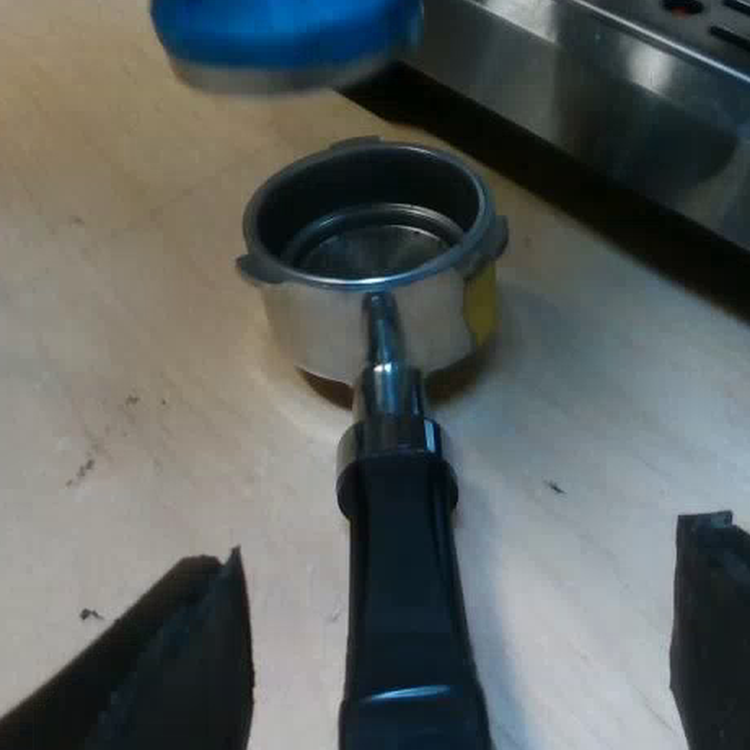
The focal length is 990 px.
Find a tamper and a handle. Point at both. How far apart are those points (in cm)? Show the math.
Tamper: pixel (286, 30), depth ≈ 17.1 cm
Handle: pixel (408, 631), depth ≈ 17.8 cm
Offset in the image plane ≈ 10.7 cm
Depth offset = 17.8 - 17.1 = 0.7 cm
Straight-line distance = √(offset in the image plane² + depth offset²) = √(10.7² + 0.7²) = 10.7 cm
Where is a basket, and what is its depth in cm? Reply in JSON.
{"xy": [367, 250], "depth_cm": 26.0}
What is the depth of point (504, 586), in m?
0.216
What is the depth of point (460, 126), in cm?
32.7
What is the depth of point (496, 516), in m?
0.228
